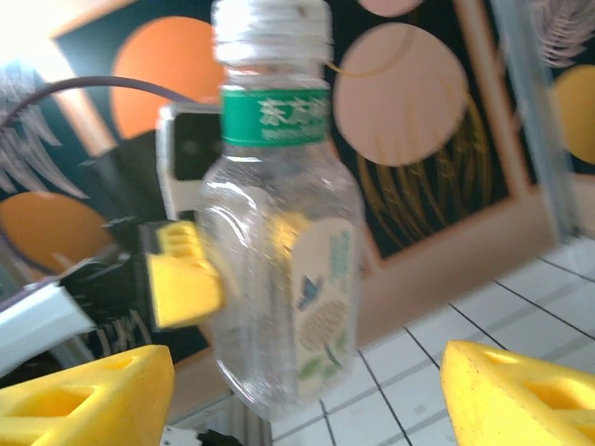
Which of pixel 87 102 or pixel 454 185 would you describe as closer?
pixel 87 102

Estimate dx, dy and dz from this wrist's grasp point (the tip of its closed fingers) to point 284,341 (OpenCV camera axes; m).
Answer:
(-0.007, 0.010, 0.048)

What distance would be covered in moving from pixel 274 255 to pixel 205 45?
0.596 m

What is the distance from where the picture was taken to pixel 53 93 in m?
0.600

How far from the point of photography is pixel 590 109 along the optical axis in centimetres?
63.0

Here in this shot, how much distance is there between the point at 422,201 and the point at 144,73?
564mm

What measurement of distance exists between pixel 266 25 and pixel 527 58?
749 millimetres

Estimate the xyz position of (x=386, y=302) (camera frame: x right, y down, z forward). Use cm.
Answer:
(18.9, 16.0, 77.9)

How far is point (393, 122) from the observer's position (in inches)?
27.40

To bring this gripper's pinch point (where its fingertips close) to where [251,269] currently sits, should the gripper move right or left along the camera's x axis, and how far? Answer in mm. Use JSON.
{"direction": "left", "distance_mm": 19}

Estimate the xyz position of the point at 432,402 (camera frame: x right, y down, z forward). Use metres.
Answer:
(0.200, 0.259, 0.537)

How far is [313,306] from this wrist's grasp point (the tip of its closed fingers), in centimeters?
4.6

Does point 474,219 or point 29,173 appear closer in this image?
point 29,173

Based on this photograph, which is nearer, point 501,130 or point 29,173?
point 29,173

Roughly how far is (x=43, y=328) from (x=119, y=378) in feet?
1.084

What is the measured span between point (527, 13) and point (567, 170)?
1.018 feet

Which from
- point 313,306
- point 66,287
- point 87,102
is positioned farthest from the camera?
point 87,102

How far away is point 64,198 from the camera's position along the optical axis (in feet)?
2.111

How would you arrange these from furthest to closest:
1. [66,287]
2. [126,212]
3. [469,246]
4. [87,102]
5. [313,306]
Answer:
[469,246] → [87,102] → [66,287] → [126,212] → [313,306]

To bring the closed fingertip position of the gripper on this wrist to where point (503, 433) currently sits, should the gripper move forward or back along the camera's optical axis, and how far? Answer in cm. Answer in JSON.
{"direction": "back", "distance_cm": 2.7}

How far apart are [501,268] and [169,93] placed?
2.453 ft

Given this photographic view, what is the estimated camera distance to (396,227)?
2.452 ft

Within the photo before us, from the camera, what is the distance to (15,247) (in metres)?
0.653

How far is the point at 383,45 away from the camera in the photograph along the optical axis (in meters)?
0.657

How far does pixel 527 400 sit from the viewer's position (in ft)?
0.201

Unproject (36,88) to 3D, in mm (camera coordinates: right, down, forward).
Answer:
(-426, -226, 594)

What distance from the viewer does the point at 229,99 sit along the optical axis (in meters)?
0.129
